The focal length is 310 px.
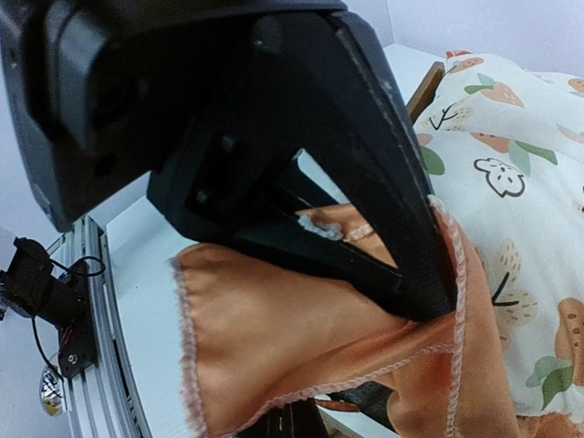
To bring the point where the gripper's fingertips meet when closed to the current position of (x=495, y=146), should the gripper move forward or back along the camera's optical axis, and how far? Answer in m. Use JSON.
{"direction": "forward", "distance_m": 0.036}

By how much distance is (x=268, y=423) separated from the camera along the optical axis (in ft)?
0.215

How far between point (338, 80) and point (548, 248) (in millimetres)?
101

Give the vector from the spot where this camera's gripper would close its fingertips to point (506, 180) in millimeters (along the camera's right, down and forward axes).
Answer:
(87, -67, 7)

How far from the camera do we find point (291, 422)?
0.064 metres

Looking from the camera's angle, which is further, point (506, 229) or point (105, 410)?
point (105, 410)

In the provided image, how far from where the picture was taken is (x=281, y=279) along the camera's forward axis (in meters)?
0.077

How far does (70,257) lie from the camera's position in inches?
18.58

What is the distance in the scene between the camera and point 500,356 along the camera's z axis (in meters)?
0.064

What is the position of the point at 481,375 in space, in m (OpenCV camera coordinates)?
(0.050, 0.040, 0.062)

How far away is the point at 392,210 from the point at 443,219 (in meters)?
0.016

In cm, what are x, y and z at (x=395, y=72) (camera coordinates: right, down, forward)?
(21.0, -28.1, 53.1)

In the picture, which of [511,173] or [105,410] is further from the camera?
[105,410]

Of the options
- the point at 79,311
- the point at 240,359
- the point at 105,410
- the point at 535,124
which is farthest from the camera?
the point at 79,311

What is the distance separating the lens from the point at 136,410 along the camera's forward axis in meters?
0.281

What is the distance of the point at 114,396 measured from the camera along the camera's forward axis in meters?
0.291

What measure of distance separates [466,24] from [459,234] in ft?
1.925

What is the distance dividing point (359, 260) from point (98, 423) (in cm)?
37.9

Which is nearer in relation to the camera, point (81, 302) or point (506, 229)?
point (506, 229)

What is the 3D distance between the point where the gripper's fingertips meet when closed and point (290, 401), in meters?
0.030

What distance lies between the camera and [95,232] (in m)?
0.507

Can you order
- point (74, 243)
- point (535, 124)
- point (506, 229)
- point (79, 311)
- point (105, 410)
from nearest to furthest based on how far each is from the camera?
point (506, 229) < point (535, 124) < point (105, 410) < point (79, 311) < point (74, 243)

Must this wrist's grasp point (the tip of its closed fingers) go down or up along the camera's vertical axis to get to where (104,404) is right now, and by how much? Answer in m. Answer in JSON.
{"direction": "down", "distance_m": 0.166}

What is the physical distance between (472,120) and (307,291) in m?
0.160

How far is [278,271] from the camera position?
80 mm

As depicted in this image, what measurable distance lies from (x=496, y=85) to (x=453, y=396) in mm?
206

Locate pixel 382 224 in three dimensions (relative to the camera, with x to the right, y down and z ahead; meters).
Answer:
(0.020, 0.001, 0.064)
